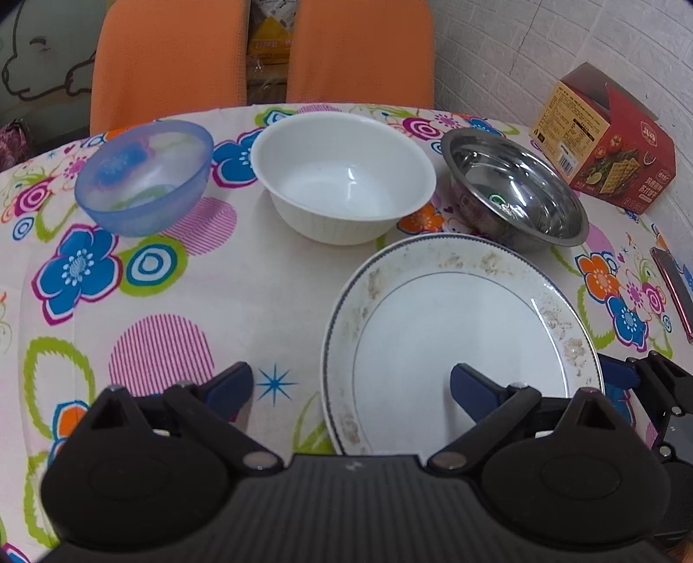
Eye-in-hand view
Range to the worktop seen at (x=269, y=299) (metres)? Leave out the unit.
0.177
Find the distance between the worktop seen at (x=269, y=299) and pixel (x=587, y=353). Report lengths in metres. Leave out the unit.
0.203
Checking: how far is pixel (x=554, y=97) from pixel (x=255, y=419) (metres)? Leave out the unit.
0.505
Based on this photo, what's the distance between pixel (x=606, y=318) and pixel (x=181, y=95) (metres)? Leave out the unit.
0.793
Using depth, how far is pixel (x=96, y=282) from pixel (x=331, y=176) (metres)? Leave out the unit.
0.187
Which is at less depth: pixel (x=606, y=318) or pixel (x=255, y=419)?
pixel (x=255, y=419)
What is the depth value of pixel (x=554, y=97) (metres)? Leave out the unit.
0.334
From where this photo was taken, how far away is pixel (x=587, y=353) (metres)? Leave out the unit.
0.168
